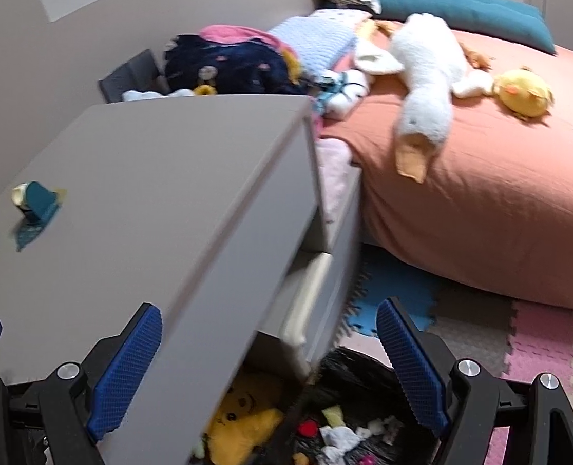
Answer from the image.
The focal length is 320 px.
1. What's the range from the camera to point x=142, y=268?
roughly 9.2 in
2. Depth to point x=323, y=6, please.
roughly 60.0 in
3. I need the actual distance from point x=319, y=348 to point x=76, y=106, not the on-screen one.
roughly 30.6 in
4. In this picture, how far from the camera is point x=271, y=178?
roughly 12.4 in
